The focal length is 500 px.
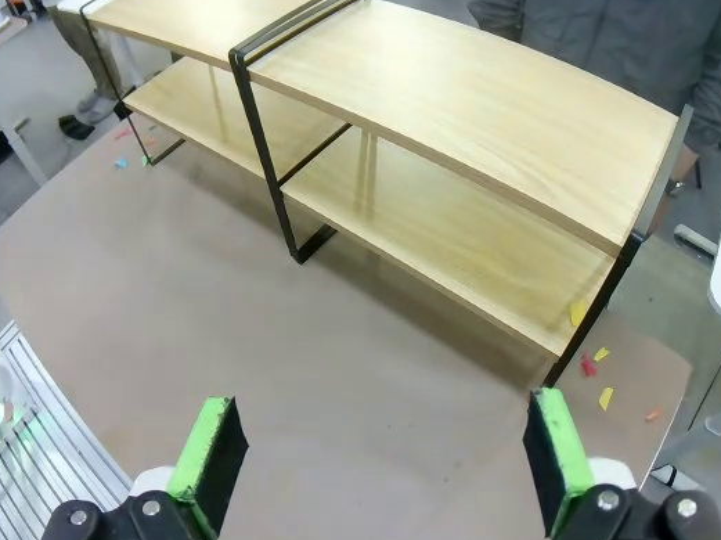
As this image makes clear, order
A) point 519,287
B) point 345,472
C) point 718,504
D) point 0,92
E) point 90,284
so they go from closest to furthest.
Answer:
point 519,287, point 345,472, point 90,284, point 718,504, point 0,92

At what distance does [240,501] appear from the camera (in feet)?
1.838

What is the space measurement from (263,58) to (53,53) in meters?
3.737

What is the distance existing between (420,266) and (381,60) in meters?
0.224

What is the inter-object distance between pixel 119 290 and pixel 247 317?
238 millimetres

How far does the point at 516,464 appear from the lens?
559 mm

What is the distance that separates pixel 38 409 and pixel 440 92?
34.88 inches

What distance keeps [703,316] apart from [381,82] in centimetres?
169.8

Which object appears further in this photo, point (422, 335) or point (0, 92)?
point (0, 92)

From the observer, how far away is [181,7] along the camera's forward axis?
597 mm

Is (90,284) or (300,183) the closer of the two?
(300,183)

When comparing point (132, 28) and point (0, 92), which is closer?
point (132, 28)

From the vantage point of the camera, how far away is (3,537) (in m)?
0.640

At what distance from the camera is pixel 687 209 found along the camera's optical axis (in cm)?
182.1

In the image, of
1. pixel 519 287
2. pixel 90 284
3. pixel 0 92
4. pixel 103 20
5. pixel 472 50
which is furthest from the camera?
pixel 0 92

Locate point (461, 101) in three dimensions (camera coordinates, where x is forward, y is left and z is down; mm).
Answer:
(420, -89, -149)

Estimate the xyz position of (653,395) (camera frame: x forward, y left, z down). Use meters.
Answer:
(0.586, -0.401, 0.169)

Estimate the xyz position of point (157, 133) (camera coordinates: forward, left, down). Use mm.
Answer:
(979, 433, -291)

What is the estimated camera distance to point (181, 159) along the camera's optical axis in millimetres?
922

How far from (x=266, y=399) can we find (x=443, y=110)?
16.82 inches

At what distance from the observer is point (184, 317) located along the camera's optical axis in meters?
0.717

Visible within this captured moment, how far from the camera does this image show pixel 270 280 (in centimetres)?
74.2

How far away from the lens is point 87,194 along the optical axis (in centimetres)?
89.7
